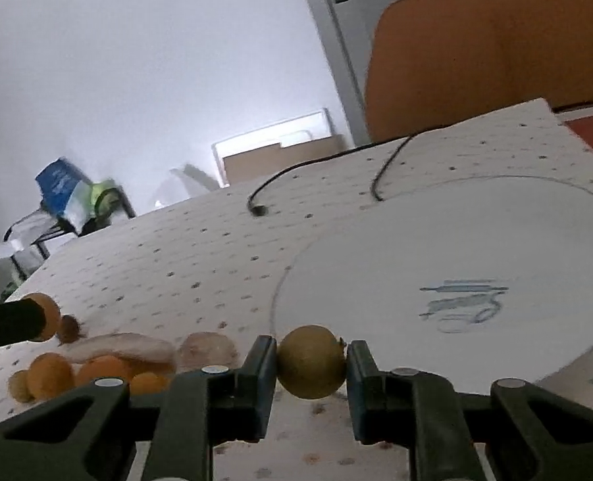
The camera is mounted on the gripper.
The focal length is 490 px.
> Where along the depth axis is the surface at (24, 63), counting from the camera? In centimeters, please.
179.1 centimeters
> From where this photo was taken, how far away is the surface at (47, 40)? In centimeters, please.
173.2 centimeters
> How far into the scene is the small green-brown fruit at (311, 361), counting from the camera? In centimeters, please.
12.5 centimeters
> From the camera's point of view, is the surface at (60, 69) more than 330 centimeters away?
No
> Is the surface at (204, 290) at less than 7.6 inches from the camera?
No
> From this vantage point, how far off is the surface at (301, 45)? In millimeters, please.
1622 millimeters
